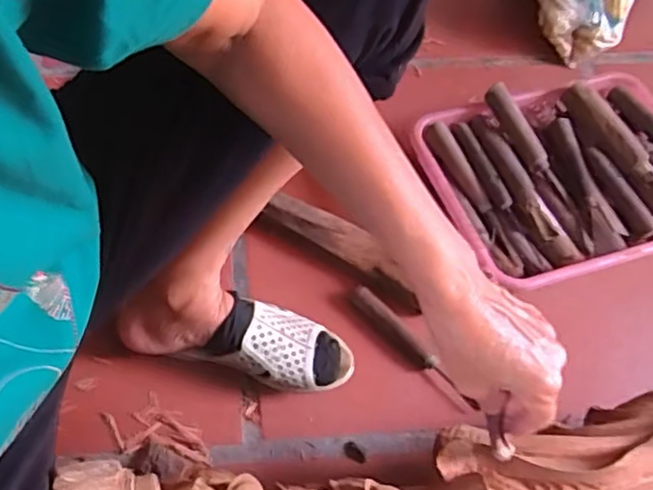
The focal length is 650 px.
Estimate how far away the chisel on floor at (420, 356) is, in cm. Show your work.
Opposite edges: (352, 289), (475, 411)
True size ≈ 18.4 cm
Size in pixels = sqrt((475 - 352)^2 + (411 - 289)^2) = 173 px
Distance = focal length * true size / size in pixels = 650 * 18.4 / 173 = 69.1 cm
